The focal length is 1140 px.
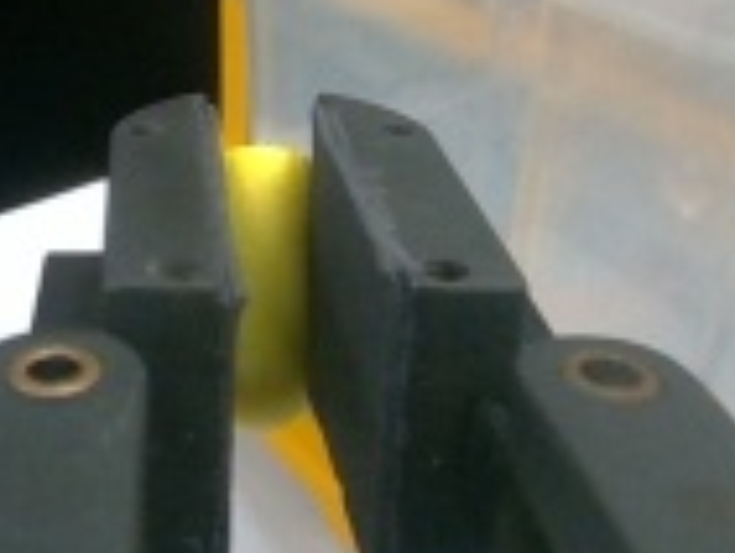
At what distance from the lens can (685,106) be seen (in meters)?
0.14

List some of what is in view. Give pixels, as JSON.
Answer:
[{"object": "small yellow plug", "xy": [258, 284]}]

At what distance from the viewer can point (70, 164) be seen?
4.931 ft

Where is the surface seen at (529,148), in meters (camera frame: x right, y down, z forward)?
(0.022, -0.018, 0.163)

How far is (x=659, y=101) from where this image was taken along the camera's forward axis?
0.14 metres

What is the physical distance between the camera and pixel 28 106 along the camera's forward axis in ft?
4.61

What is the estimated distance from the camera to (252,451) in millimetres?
466

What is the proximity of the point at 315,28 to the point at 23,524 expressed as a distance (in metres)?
0.15

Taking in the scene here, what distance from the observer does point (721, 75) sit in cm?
13.1

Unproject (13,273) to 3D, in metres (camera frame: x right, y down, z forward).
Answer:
(-0.176, 0.000, 0.549)

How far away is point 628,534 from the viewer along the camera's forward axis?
0.06 m

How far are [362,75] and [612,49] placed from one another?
0.06 metres

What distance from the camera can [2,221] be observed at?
584 mm
